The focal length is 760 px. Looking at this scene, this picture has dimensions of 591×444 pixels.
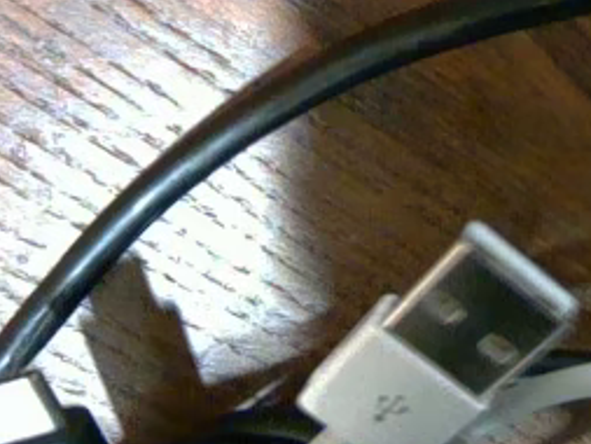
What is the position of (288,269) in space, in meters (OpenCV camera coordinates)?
(0.000, 0.006, 0.094)

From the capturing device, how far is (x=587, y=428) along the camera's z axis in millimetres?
95

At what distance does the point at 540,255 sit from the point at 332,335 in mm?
28

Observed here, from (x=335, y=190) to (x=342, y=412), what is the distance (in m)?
0.026

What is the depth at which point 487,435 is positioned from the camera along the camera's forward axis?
9.8 centimetres

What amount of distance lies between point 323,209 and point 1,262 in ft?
0.127

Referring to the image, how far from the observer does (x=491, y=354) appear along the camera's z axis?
0.069 meters

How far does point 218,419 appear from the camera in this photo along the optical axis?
10.2cm

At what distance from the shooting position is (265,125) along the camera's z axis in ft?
0.281

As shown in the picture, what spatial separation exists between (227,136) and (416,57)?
0.022 meters

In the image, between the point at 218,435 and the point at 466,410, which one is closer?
the point at 466,410

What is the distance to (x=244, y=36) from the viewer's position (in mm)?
84

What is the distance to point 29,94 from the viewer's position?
0.091m

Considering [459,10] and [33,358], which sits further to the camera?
[33,358]

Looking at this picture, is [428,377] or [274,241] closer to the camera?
[428,377]

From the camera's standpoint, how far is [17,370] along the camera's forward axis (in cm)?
10.0

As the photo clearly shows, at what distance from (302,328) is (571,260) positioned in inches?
1.35

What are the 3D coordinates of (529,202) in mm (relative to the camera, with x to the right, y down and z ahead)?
(27, -2, 85)

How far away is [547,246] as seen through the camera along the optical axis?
8.6 cm

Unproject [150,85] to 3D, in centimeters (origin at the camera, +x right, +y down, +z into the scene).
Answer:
(-1.5, -1.5, 8.8)

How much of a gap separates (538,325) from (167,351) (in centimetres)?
5.1
